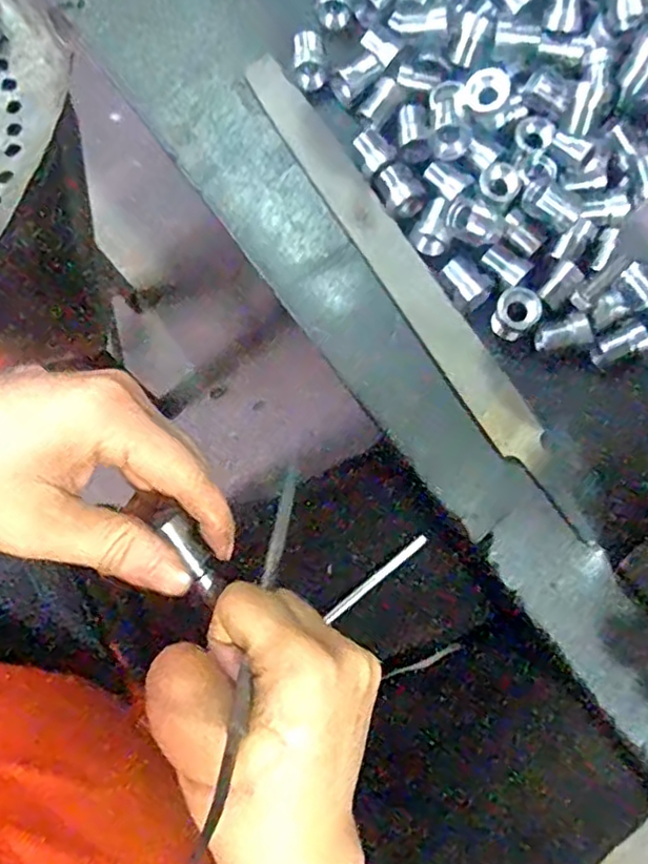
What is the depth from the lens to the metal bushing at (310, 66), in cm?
36.0
